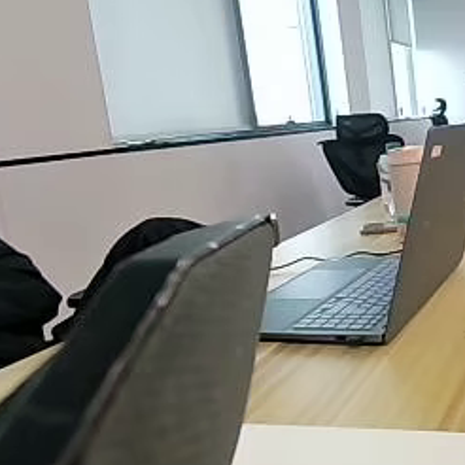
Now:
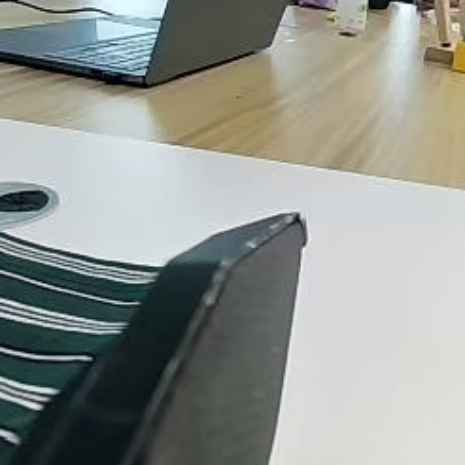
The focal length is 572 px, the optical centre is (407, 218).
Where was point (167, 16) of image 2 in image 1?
[399, 272]
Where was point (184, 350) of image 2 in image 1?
on the gripper
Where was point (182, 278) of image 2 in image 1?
on the gripper
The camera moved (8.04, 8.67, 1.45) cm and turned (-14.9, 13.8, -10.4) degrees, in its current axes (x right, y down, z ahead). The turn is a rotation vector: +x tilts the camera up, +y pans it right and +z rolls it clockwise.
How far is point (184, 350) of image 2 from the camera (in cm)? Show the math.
In image 1: it moves with the camera, so can't triangulate
Estimated depth ≈ 6.1 cm
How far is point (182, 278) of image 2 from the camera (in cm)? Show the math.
In image 1: it moves with the camera, so can't triangulate
Estimated depth ≈ 6.9 cm
